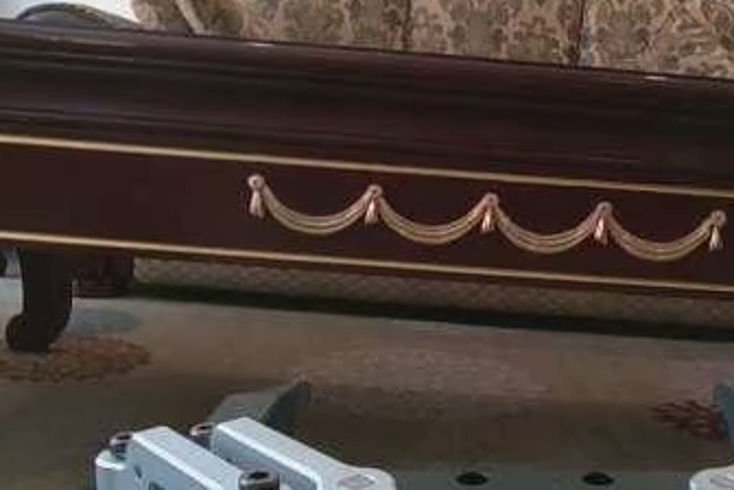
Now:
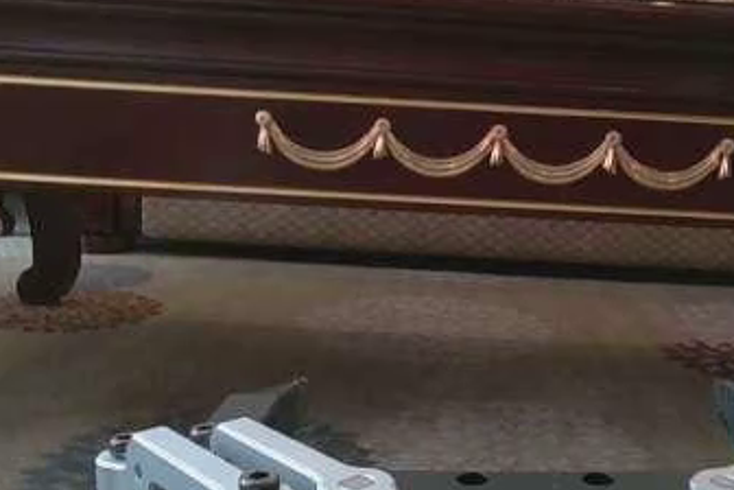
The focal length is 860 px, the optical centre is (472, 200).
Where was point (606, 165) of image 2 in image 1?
[597, 235]
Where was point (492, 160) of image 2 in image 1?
[484, 228]
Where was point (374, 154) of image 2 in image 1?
[366, 219]
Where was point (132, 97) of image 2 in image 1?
[126, 158]
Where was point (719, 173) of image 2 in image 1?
[710, 245]
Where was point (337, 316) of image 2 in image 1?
[327, 368]
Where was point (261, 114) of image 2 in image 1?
[253, 178]
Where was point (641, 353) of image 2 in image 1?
[632, 412]
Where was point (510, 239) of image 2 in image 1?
[503, 291]
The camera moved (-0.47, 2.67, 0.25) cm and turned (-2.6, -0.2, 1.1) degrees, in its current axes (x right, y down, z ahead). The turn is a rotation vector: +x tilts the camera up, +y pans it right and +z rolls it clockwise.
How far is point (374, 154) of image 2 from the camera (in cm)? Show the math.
In image 1: (366, 219)
Lens distortion: small
Corrected for the turn = (366, 219) rotated by (2.6, 0.2, -1.1) degrees = (369, 182)
Disparity in y = 182 - 154 = 28 px
Pixels from centre = 182 - 200 = -18 px
Depth = (focal length * move down - pixels from centre * move ahead) / disparity = (860 * 2.67 - (-18) * 0.25) / 28 = (2296.2 - (-4.5)) / 28 = 2300.7 / 28 = 82.2 cm
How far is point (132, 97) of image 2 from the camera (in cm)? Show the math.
In image 1: (126, 158)
Lens distortion: small
Corrected for the turn = (126, 158) rotated by (2.6, 0.2, -1.1) degrees = (127, 126)
Disparity in y = 126 - 97 = 29 px
Pixels from centre = 126 - 200 = -74 px
Depth = (focal length * move down - pixels from centre * move ahead) / disparity = (860 * 2.67 - (-74) * 0.25) / 29 = (2296.2 - (-18.5)) / 29 = 2314.7 / 29 = 79.8 cm
